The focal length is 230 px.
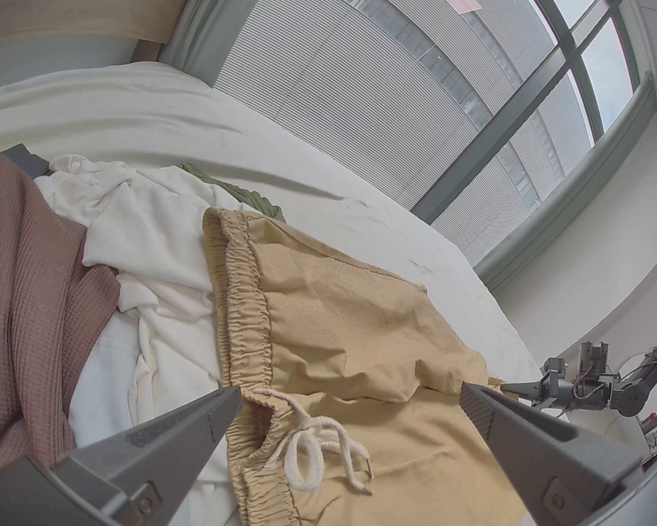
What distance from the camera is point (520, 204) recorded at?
55.14 inches

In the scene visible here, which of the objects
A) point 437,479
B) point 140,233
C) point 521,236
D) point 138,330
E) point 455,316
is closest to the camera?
point 138,330

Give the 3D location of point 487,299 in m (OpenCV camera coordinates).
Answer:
(0.748, 0.167, 0.956)

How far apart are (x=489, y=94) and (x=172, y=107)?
1.526 meters

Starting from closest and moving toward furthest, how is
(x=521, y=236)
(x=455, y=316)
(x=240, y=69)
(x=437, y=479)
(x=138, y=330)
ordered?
1. (x=138, y=330)
2. (x=437, y=479)
3. (x=455, y=316)
4. (x=240, y=69)
5. (x=521, y=236)

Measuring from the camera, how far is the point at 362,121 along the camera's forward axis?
3.493 feet

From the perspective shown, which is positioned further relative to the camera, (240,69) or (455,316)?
(240,69)

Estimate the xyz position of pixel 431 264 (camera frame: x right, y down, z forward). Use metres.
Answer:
(0.328, 0.004, 0.705)

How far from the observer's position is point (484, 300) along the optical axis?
0.889m

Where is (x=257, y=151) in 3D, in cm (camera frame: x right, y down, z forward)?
(-16.1, -25.1, 49.5)

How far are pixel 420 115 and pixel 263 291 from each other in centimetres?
131.8

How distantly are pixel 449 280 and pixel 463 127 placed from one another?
3.320ft

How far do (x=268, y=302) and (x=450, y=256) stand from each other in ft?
3.631

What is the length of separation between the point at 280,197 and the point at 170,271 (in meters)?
0.305

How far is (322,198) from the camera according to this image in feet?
1.770

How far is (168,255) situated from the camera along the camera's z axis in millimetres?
146

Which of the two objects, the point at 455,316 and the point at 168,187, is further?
the point at 455,316

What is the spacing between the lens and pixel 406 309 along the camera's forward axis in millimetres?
349

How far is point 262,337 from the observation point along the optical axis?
0.144 meters

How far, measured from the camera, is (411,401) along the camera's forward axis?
240 millimetres

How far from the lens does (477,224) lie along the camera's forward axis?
146.9cm

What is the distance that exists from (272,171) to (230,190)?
0.196 m

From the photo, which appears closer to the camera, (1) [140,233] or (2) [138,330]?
(2) [138,330]
